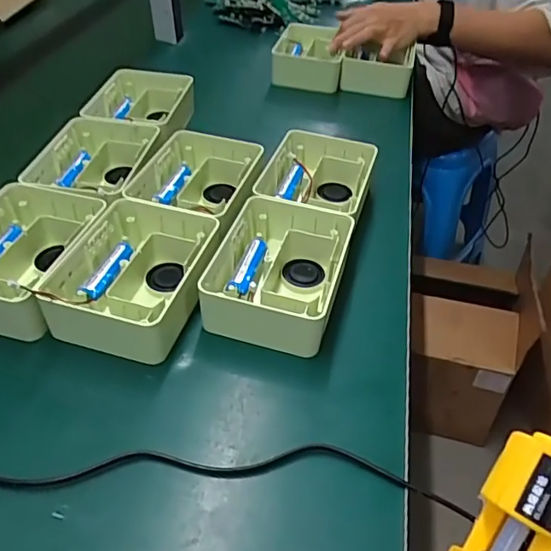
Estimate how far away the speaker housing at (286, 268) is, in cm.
47.7
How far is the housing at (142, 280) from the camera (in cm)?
46.2
